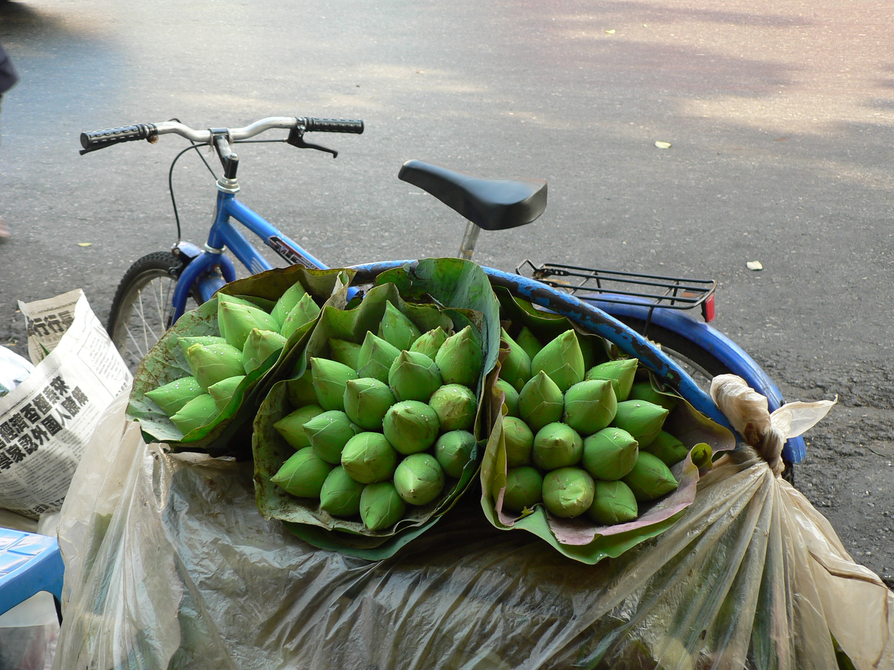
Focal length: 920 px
Operator: In this picture, how far from the camera is the black handlebar grip at 333,125?
Robot: About 194 cm.
Operator: Which is farther from the spot the photo was taken from, the green lotus bud at 303,473 or the bicycle saddle at 480,194?
Robot: The bicycle saddle.
Operator: Distance of the bicycle at 467,197 from the lens?
Robot: About 158 cm.
Operator: In this picture, how far from the camera is point 377,548?
Robot: About 104 cm.
Operator: Distance, the bicycle saddle at 480,194 to the bicycle at 467,197?
Robot: About 3 cm.
